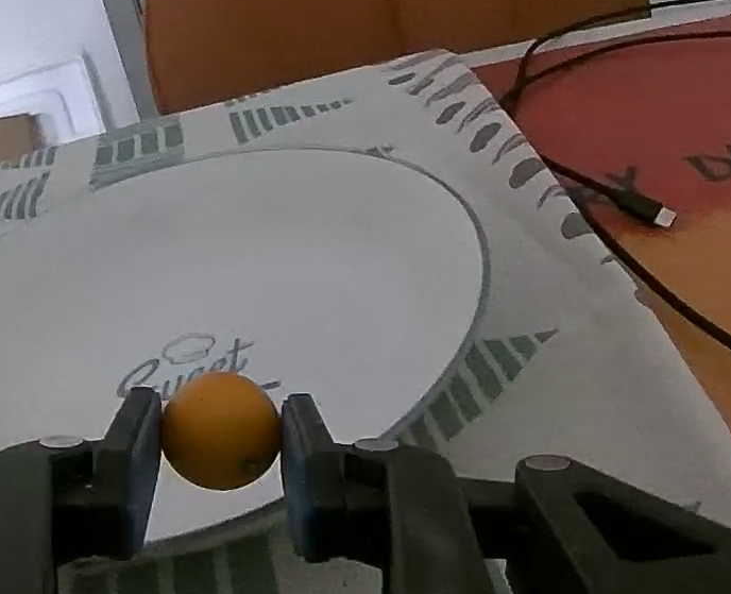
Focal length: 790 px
the small orange kumquat at (223,434) z distance from camera = 4.6 in
depth margin the spot at pixel (114,44) over the spot at pixel (619,455) = 53.4 in
the spot at pixel (45,71) distance from viewpoint = 60.3 in
